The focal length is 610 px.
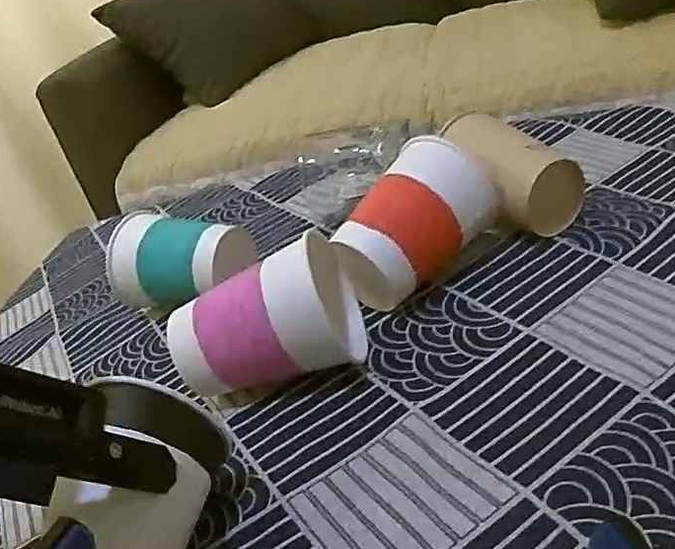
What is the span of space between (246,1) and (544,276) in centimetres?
106.7

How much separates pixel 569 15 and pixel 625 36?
0.583ft

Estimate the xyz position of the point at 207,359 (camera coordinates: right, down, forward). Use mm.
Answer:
(-67, 43, 307)

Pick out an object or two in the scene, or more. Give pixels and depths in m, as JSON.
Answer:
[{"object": "plain brown cup", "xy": [514, 168], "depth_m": 0.348}, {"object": "sofa", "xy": [442, 29], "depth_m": 1.115}]

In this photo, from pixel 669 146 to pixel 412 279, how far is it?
0.260 m

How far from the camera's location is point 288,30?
1.229m

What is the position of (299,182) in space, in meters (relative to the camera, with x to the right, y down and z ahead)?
(-0.036, -0.088, 0.574)

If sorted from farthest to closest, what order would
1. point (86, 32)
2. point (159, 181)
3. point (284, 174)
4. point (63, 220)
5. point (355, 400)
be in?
point (86, 32) → point (63, 220) → point (159, 181) → point (284, 174) → point (355, 400)

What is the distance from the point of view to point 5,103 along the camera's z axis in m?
1.134

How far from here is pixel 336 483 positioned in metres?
0.258

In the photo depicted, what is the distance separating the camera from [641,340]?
0.268 metres

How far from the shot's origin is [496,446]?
9.68 inches

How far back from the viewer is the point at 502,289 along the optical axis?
337mm

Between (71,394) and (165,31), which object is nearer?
(71,394)

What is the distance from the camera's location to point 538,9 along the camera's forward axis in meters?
1.020

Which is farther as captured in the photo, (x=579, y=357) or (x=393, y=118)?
(x=393, y=118)

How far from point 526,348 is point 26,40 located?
1349mm

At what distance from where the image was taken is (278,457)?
0.282 meters
